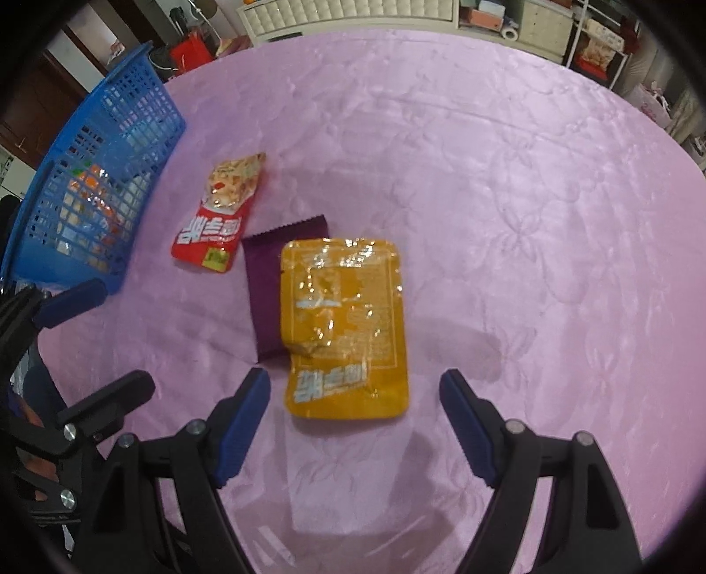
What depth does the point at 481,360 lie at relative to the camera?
0.120 metres

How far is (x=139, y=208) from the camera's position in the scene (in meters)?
0.181

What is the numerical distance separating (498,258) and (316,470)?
149 mm

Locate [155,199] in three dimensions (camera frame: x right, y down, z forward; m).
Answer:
(-0.189, -0.095, 0.193)

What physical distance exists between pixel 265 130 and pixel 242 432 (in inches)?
8.51

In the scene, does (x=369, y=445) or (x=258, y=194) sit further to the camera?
(x=258, y=194)

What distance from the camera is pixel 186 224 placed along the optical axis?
0.168 m

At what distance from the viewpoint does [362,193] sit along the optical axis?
0.501ft

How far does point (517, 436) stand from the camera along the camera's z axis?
0.209 feet

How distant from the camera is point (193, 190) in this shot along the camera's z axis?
0.182 meters

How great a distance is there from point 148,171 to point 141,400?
0.220m

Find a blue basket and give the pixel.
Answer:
[95, 177]

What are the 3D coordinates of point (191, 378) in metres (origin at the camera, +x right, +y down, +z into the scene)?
(-0.103, 0.050, 0.144)

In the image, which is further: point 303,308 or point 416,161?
point 416,161

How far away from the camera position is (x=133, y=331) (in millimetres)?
162

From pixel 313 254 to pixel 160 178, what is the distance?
8.35 inches

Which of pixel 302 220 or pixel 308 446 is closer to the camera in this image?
pixel 308 446

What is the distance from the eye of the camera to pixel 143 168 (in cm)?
17.2
